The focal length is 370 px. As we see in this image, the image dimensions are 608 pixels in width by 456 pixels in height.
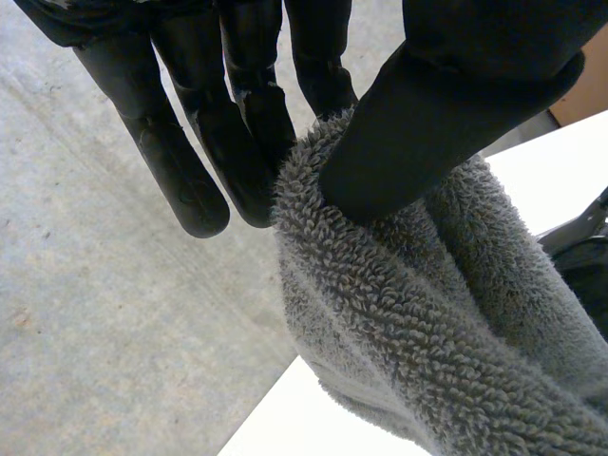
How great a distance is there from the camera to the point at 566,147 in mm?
691

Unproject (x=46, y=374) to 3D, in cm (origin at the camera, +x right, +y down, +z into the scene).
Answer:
(-42.1, 23.4, 60.1)

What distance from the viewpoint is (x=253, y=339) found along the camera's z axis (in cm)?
74.7

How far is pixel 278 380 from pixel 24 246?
1.692ft

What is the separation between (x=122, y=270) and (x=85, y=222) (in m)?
0.106

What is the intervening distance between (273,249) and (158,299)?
9.69 inches

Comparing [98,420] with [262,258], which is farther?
[262,258]

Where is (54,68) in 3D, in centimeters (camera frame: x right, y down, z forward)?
(-45.7, -29.6, 67.4)

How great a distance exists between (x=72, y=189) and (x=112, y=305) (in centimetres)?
21.8

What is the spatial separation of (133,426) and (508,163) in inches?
35.07

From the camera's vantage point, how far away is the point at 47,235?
0.632 metres

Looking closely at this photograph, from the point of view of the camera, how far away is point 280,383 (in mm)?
737

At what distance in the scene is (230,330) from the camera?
733mm

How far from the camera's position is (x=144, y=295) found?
0.679 metres

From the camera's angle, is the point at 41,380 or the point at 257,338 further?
the point at 257,338

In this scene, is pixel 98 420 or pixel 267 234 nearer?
pixel 98 420

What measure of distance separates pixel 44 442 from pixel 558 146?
1.039m

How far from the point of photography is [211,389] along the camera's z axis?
701 millimetres

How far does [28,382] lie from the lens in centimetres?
59.1

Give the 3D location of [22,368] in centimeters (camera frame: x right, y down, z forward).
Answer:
(-45.1, 21.9, 59.0)

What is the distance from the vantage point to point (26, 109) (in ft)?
2.121
